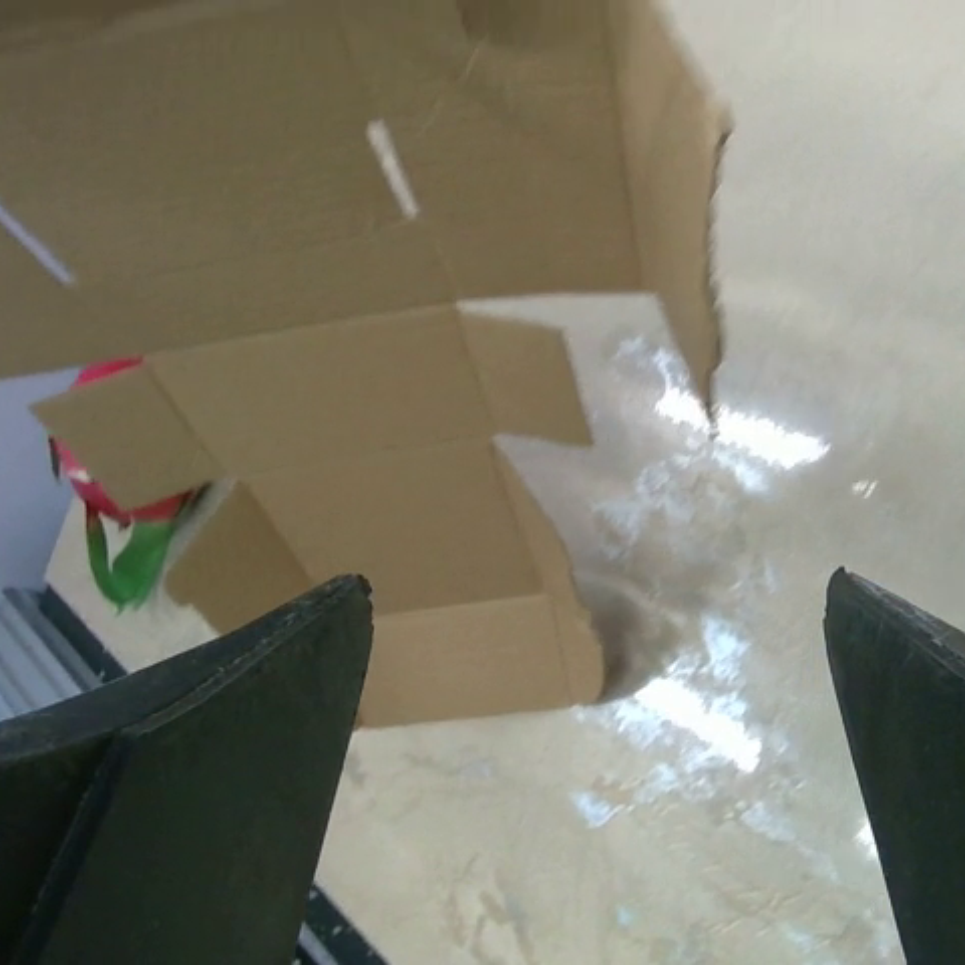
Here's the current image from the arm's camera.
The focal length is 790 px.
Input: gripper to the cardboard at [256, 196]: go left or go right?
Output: Easy: left.
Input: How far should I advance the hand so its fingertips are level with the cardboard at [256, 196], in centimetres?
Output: Approximately 11.2 cm.
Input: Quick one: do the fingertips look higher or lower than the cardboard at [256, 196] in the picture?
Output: The fingertips are lower in the picture.
